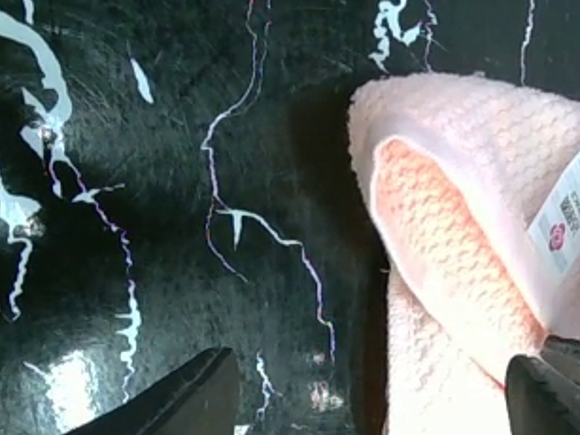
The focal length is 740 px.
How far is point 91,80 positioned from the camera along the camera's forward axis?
17.1 centimetres

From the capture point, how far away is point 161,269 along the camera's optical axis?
18.5cm

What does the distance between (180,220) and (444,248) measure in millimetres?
68

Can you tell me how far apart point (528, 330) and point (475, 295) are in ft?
0.087

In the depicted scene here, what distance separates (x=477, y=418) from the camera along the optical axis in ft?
0.727

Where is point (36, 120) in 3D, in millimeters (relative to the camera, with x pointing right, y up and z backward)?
(-53, 20, -167)

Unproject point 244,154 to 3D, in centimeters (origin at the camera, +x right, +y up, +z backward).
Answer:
(-1.1, 1.6, -19.0)

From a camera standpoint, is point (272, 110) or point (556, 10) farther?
point (556, 10)

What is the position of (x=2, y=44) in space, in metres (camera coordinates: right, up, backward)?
(-0.058, 0.035, -0.162)

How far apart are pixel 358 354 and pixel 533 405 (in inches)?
3.85

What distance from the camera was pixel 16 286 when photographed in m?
0.170

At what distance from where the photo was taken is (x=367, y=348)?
0.218m

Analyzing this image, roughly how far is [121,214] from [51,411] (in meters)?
0.049

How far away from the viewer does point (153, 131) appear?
179 mm

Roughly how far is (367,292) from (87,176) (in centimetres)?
8.5

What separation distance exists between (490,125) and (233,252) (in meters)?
0.076

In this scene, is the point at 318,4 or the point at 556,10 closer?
the point at 318,4

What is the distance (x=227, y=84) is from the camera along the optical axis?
0.609ft

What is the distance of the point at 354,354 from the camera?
0.217 meters

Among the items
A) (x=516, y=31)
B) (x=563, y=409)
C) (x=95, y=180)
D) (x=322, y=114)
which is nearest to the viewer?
(x=563, y=409)

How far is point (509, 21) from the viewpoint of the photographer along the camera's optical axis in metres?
0.224

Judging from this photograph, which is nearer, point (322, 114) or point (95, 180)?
point (95, 180)

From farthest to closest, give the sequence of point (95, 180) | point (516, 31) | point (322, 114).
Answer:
point (516, 31) > point (322, 114) > point (95, 180)
